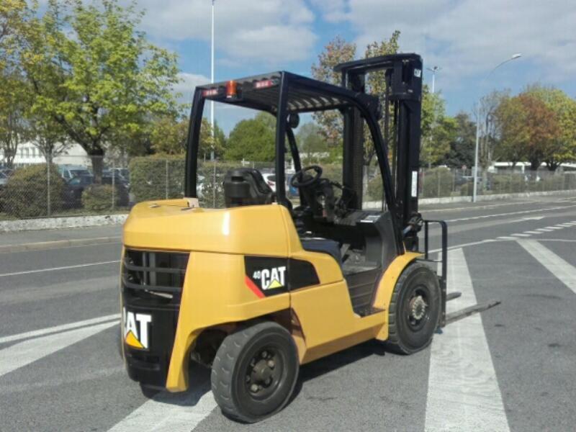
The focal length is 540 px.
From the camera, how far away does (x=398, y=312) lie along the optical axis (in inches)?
191

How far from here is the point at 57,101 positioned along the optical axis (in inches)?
763

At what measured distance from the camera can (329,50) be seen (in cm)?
2828

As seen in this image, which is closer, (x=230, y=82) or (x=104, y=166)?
(x=230, y=82)

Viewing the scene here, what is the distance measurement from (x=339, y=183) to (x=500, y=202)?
32.2 metres

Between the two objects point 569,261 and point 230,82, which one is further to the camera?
point 569,261

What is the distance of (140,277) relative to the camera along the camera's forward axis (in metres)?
3.90

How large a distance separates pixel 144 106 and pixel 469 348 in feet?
56.4

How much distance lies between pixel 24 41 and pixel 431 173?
23406 millimetres

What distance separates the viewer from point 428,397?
413 cm

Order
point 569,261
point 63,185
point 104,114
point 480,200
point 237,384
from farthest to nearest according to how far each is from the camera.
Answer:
point 480,200 > point 104,114 > point 63,185 > point 569,261 > point 237,384

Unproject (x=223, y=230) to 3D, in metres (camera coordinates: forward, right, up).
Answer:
(3.50, -0.42, -0.09)

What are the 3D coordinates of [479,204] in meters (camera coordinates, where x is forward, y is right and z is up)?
(32.69, 11.68, 0.72)

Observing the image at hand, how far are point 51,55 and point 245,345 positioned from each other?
18.3 m

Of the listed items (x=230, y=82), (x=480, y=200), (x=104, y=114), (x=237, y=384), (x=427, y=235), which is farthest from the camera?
(x=480, y=200)

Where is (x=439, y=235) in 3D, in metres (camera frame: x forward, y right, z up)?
(15.30, 4.32, -0.54)

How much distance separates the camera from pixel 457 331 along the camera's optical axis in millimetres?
5840

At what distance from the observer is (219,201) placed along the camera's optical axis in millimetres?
19000

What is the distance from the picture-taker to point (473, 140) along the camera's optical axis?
7819cm

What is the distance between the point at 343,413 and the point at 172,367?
126cm

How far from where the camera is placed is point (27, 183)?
612 inches

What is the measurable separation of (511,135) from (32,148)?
37.2m
